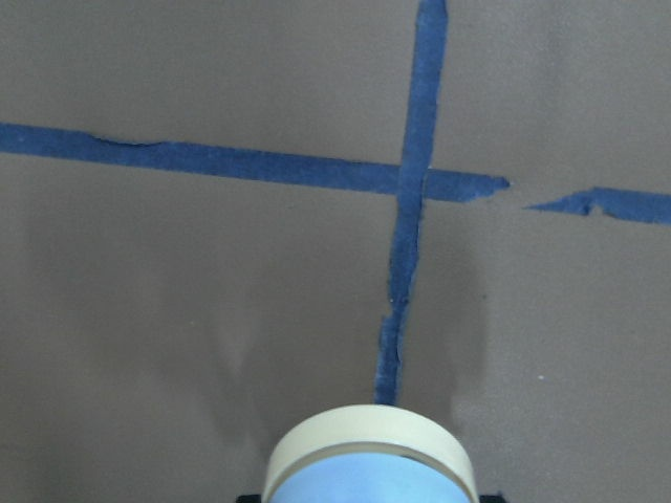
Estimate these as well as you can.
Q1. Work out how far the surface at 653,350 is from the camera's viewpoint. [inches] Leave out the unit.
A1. 6.6

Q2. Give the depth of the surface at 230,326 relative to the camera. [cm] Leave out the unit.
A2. 17.3

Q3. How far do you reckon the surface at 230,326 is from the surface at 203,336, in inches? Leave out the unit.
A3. 0.4

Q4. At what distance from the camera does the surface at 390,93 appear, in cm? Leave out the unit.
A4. 16.1

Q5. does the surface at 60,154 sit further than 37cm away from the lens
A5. no

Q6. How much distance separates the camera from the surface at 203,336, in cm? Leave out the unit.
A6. 17.4

